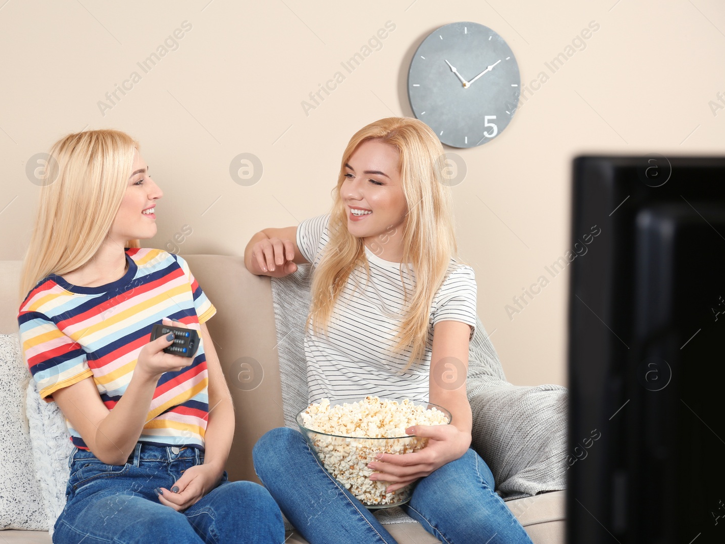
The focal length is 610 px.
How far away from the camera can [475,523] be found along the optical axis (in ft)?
3.55

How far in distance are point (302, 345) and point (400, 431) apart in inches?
22.7

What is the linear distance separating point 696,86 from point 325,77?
4.53 ft

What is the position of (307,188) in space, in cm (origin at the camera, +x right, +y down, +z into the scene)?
(-18, -26, 192)

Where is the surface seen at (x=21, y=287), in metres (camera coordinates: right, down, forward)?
(-0.69, 0.03, 1.22)

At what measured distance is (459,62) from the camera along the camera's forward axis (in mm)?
2030

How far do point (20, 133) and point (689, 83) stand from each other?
223 cm

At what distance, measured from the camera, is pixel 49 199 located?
1.20m

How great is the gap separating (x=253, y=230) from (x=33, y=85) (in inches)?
27.9

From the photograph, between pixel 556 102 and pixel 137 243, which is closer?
pixel 137 243

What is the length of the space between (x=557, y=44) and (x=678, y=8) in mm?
490

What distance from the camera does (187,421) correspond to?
1.23 meters

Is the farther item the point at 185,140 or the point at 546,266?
the point at 546,266

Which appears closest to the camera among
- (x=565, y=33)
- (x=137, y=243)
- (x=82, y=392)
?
(x=82, y=392)

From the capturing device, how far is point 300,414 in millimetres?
1224

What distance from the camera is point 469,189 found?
6.93ft

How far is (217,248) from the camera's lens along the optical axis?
183cm

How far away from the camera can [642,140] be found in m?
2.24

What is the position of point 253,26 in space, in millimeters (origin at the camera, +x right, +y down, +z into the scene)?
(-328, -736, 1816)

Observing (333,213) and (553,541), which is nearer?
(553,541)

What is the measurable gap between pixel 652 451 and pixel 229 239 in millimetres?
1679

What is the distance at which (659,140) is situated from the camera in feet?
7.35

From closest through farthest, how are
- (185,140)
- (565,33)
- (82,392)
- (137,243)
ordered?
(82,392) → (137,243) → (185,140) → (565,33)
